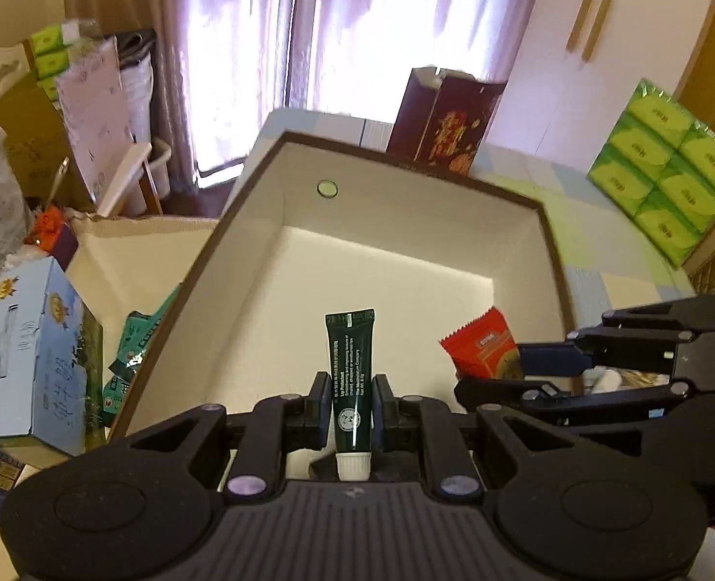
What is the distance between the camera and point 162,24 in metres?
0.92

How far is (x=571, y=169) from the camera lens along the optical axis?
24.32 inches

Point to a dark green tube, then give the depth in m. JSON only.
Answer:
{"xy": [349, 372], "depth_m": 0.156}

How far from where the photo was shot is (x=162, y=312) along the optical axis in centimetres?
57.8

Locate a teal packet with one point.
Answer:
(138, 352)

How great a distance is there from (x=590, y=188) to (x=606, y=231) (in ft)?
0.42

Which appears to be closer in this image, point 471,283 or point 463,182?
point 463,182

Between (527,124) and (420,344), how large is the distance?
1118 mm

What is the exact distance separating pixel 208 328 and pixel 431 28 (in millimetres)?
1355

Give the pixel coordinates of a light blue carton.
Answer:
(30,358)

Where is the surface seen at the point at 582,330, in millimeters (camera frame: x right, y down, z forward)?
(114, 20, 158)

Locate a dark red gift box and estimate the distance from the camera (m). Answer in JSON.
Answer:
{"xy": [444, 124], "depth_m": 0.390}

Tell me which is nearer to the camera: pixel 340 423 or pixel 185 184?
pixel 340 423

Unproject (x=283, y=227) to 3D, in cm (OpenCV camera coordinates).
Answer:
(-7.9, -6.8, 38.2)

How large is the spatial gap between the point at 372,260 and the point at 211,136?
1.38 m

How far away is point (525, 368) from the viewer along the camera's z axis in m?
0.18

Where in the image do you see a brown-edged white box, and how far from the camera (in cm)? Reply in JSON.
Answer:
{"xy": [405, 235], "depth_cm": 36.8}

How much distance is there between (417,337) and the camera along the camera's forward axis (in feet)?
1.09

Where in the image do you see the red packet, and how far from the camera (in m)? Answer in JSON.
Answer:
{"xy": [482, 342], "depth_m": 0.175}

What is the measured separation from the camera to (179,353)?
0.638ft

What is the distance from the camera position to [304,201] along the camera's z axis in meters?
0.35

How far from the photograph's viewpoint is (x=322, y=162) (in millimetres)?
316

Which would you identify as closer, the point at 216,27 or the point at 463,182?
the point at 463,182
